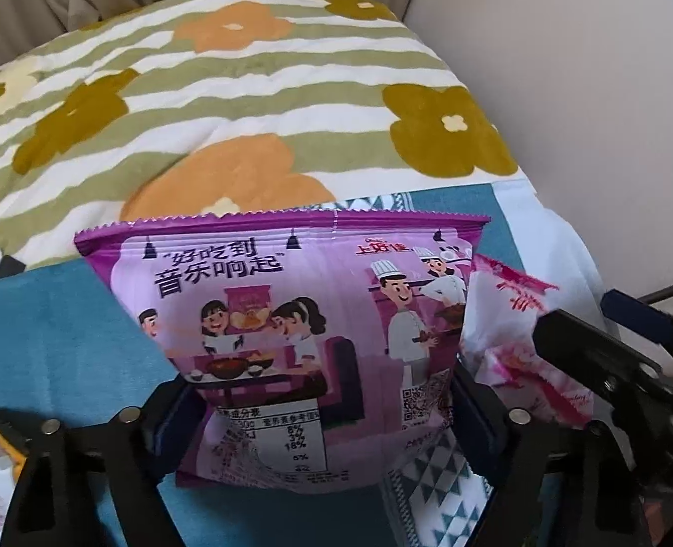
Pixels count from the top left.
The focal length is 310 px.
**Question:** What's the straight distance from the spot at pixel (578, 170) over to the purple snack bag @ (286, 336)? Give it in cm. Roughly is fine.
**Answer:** 71 cm

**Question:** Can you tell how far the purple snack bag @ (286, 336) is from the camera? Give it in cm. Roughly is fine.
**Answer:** 8 cm

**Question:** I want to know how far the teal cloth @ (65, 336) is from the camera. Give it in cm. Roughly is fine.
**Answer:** 11 cm

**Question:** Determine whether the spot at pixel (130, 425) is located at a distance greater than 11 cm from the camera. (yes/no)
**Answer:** No

